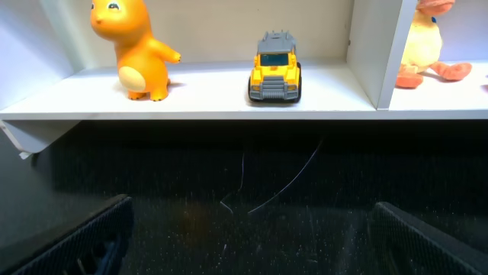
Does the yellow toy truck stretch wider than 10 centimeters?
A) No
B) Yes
A)
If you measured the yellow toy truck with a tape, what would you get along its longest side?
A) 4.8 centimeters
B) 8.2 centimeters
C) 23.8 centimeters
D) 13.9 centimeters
B)
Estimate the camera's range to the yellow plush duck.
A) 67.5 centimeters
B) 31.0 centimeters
B)
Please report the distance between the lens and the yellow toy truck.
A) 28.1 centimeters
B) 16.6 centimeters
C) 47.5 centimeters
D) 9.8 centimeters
A)
